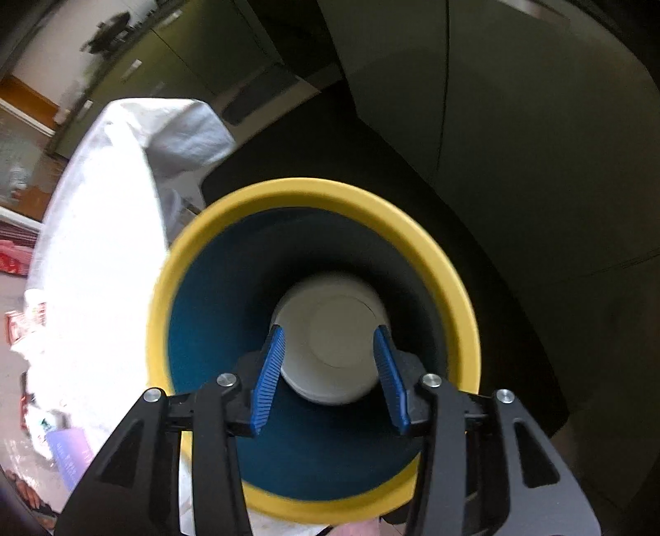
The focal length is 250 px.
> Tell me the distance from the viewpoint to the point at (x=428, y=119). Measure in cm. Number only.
46
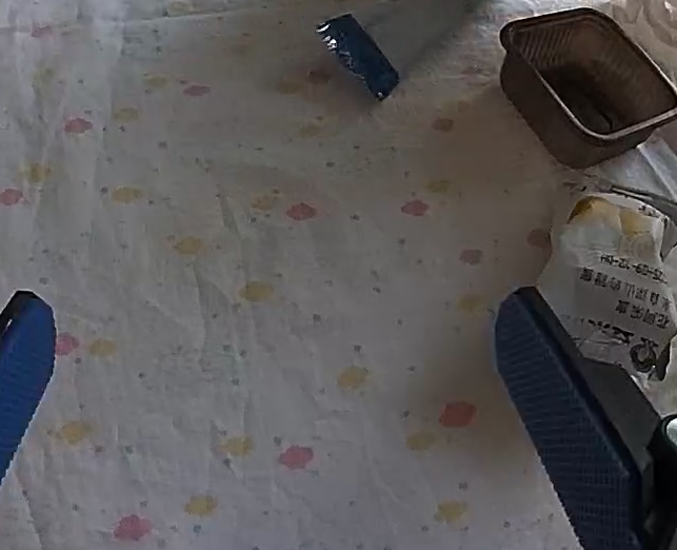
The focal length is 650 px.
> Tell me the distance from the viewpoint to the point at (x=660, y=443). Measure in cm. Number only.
8
